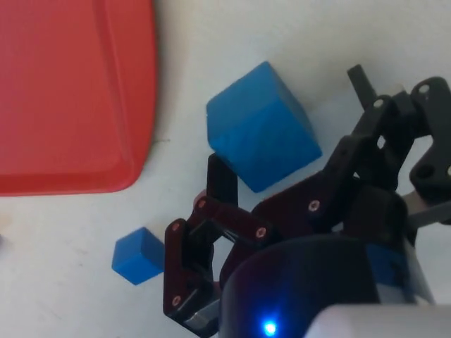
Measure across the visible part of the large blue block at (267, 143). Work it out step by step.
Actual size ≈ 6.7 cm
Endpoints: (228, 87), (289, 174)
Apparent size = sqrt((289 - 228)^2 + (174 - 87)^2) = 106 px
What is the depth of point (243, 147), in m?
0.24
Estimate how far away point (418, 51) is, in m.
0.27
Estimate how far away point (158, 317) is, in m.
0.42
